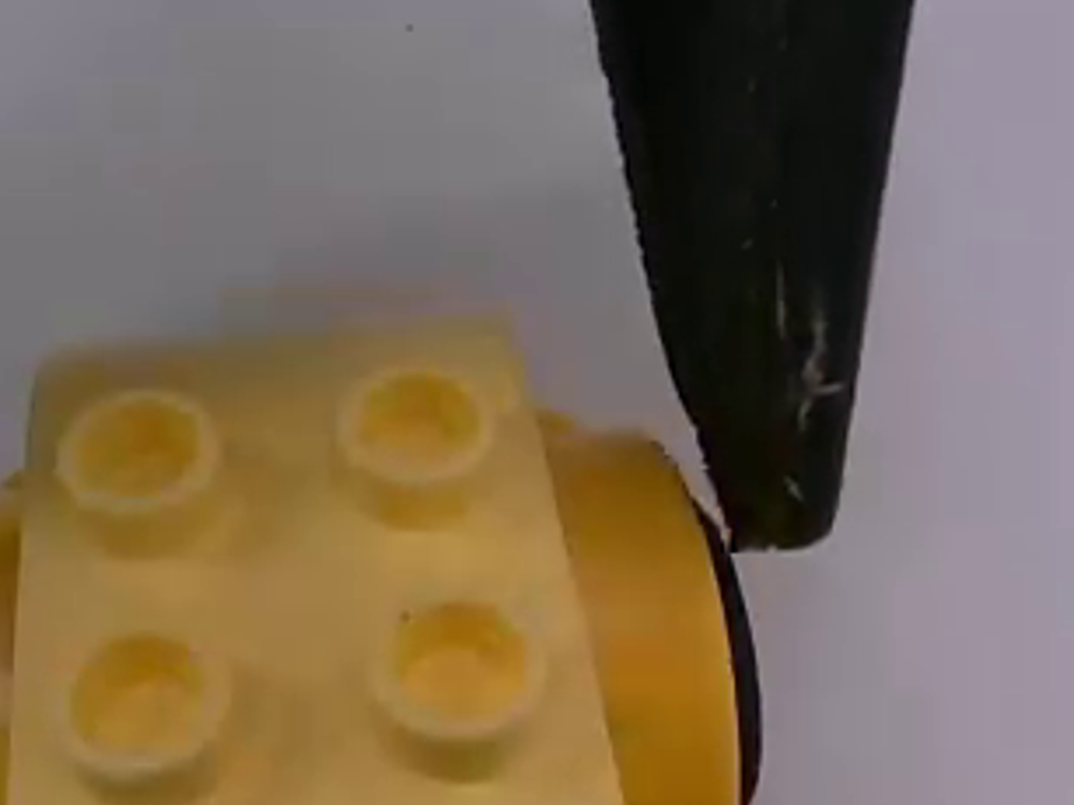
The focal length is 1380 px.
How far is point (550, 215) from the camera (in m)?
0.158
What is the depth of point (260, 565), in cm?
8.3
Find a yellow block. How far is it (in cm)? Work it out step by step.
Location: (309, 743)
Edges: (10, 688), (580, 622)
Apparent size = sqrt((580 - 10)^2 + (688 - 622)^2) = 574 px
True size: about 3.3 cm
Depth = focal length * true size / apparent size = 1380 * 3.3 / 574 = 7.9 cm
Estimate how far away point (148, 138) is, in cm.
17.0
